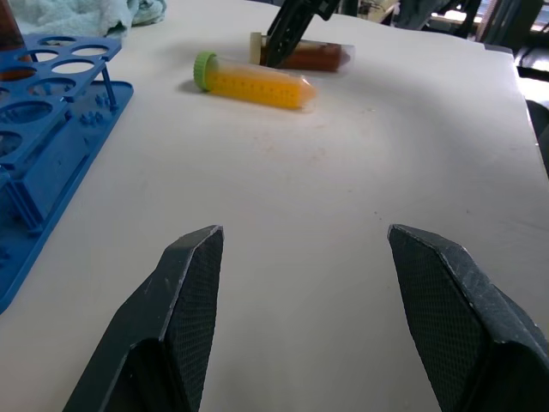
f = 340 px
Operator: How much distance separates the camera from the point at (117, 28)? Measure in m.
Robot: 0.386 meters.
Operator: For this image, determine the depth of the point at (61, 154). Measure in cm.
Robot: 18.6 centimeters.
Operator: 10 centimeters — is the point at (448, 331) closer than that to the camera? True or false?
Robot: True.
